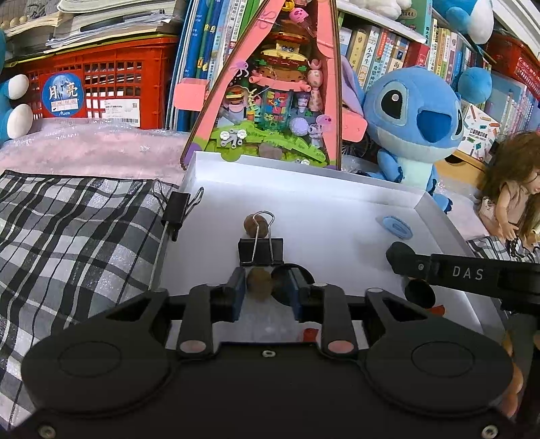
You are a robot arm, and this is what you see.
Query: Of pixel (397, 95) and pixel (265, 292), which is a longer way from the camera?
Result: Pixel (397, 95)
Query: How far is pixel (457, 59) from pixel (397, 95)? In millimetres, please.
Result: 274 mm
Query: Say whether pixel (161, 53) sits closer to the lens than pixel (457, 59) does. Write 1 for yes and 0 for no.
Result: 1
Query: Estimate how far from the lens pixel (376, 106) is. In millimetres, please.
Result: 258 mm
